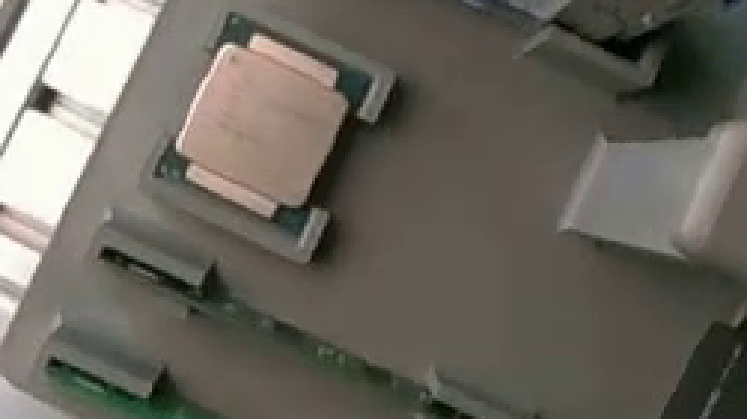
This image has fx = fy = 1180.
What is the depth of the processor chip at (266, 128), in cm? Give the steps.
Physical span ≈ 4.4 cm
Opposite edges: (196, 94), (327, 157)
Span in the image = √((327 - 196)² + (157 - 94)²) = 145 px
Distance from the camera = focal length × physical span / span in the image = 1180 × 4.4 / 145 = 35.8 cm
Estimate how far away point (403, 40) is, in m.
0.368
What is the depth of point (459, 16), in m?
0.369
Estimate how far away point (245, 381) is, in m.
0.362
